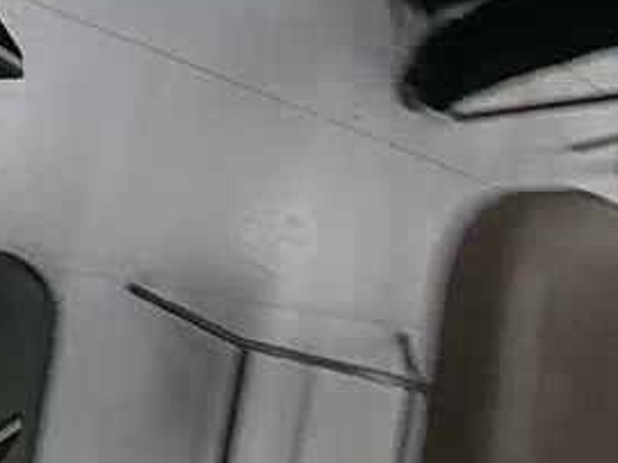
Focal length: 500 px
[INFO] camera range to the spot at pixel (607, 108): 1467 mm
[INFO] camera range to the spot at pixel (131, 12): 735 mm
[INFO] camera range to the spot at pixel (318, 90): 928 mm
